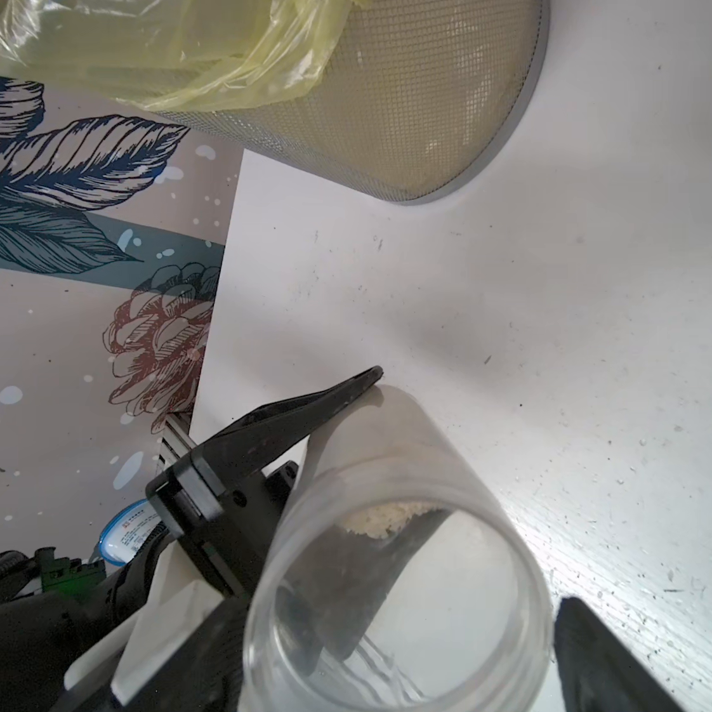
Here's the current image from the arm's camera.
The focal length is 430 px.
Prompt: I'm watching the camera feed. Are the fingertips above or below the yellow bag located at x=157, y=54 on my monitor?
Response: Below.

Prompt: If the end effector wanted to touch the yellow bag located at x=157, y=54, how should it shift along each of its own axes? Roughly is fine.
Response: Left 4 in, up 5 in, forward 6 in.

